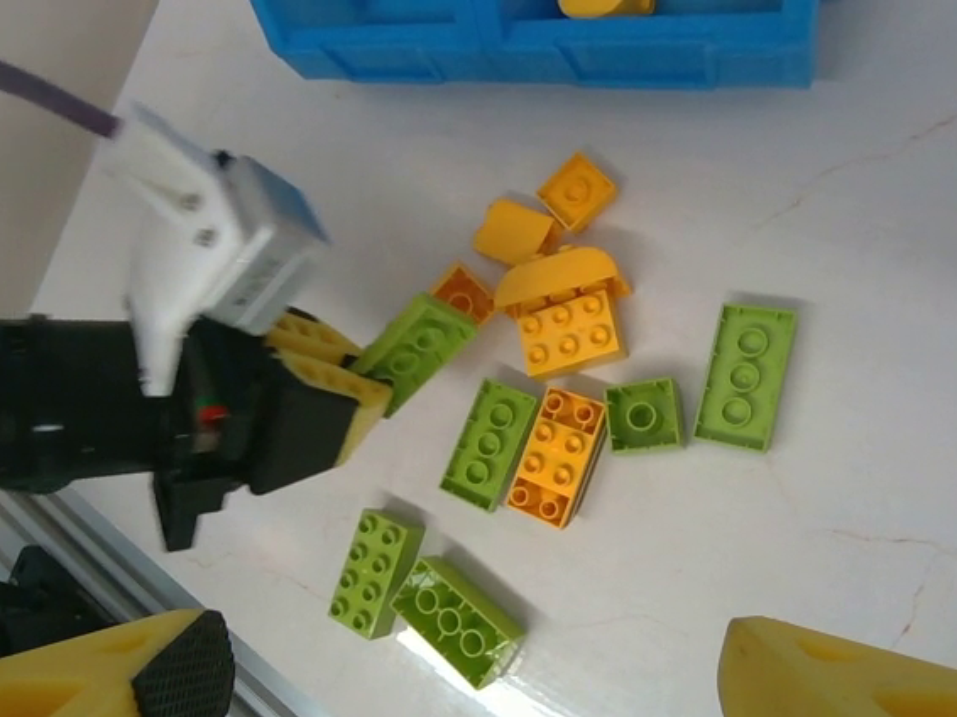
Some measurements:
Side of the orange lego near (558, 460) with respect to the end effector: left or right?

right

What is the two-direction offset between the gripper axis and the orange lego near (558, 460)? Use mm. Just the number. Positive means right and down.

(42, 95)

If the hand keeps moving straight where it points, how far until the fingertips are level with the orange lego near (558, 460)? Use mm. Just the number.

205

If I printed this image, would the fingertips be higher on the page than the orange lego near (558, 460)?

no

